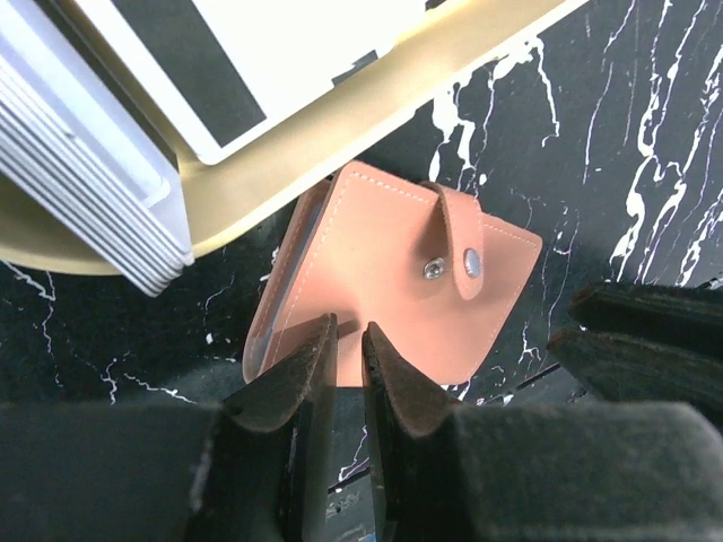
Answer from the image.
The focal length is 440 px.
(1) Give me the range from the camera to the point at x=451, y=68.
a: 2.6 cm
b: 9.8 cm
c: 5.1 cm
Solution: b
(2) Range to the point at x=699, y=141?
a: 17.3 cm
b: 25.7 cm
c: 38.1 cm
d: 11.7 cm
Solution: b
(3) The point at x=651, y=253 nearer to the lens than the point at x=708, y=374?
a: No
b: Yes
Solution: a
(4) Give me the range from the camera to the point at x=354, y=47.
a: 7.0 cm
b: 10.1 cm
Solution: b
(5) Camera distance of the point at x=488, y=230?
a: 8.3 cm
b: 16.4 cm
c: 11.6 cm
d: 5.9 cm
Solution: b
